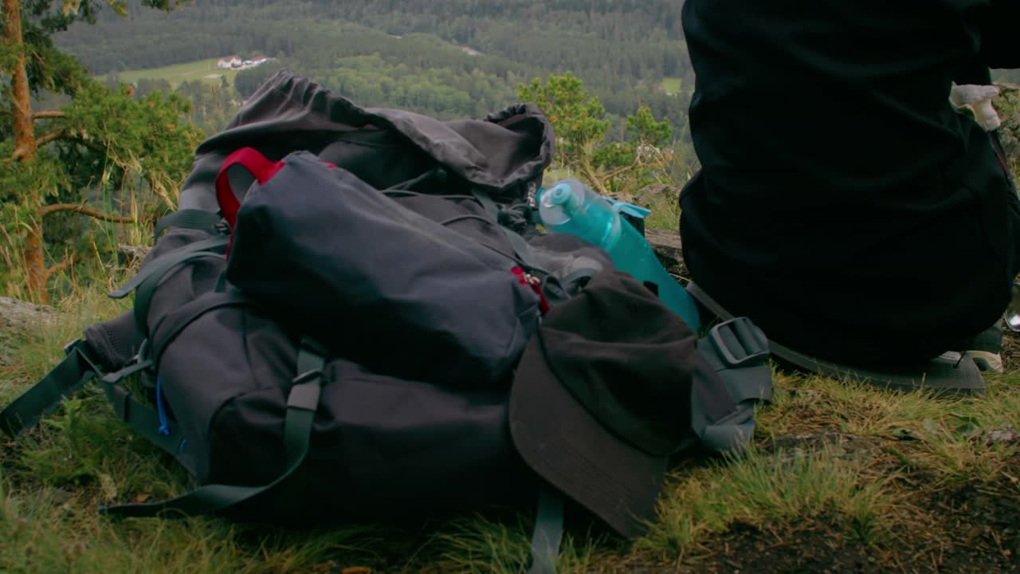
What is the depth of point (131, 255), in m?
3.555
